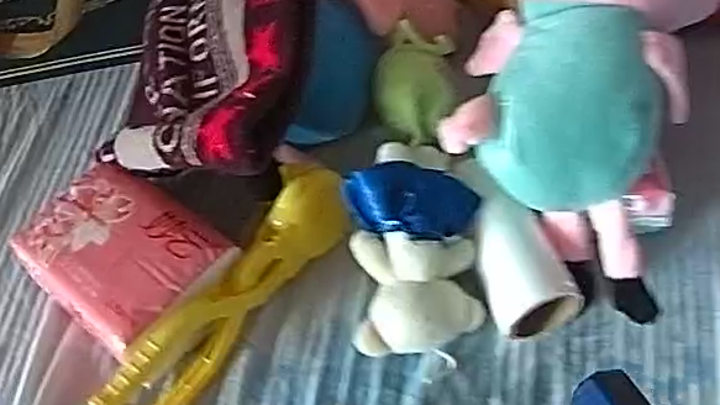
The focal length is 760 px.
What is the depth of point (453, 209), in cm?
38.1
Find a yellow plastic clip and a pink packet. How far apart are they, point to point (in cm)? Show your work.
Yellow plastic clip: pixel (215, 315), depth ≈ 40.1 cm
Pink packet: pixel (116, 253), depth ≈ 40.8 cm
Offset in the image plane ≈ 6.4 cm
Depth offset = 40.8 - 40.1 = 0.7 cm
Distance = √(offset in the image plane² + depth offset²) = √(6.4² + 0.7²) = 6.4 cm
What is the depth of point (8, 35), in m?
0.558
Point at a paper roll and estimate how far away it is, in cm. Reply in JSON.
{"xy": [524, 278], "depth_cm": 36.4}
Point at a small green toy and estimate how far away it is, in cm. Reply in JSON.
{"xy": [413, 87], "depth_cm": 43.8}
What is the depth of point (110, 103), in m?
0.566
